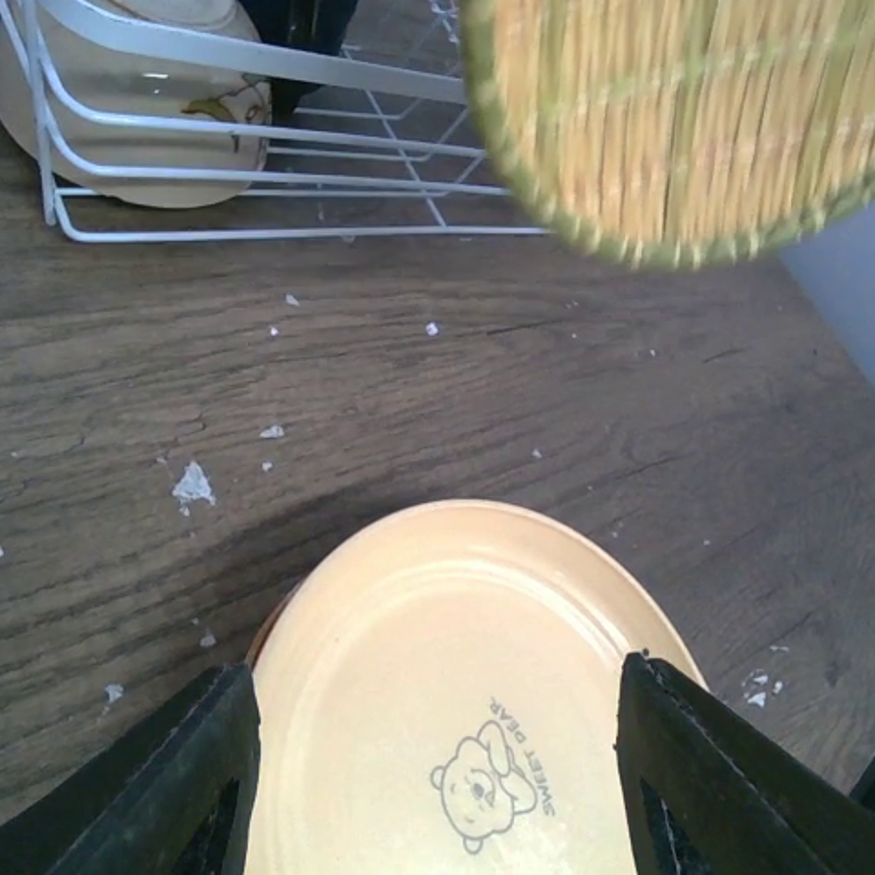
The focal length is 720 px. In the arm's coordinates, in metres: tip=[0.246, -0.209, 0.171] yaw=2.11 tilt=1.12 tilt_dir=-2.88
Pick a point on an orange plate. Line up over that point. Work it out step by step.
Orange plate: pixel (436, 673)
Going straight down, the gripper lands at: (171, 834)
Error right in the picture ≈ 0.078 m
Error up in the picture ≈ 0.054 m
Picture right, in the arm's axes = (cos(yaw), sin(yaw)) = (cos(2.11), sin(2.11)) = (-0.513, 0.858)
Picture up, in the arm's axes = (-sin(yaw), cos(yaw)) = (-0.858, -0.513)
Move = error right · picture right + error up · picture up = 0.078 · (-0.513, 0.858) + 0.054 · (-0.858, -0.513) = (-0.086, 0.039) m
New position = tip + move = (0.246, -0.209) + (-0.086, 0.039) = (0.160, -0.170) m
Length of the move = √((-0.086)² + 0.039²) = 0.094 m
Lined up before moving (within 0.02 m)? 0.094 ≥ 0.02, so no
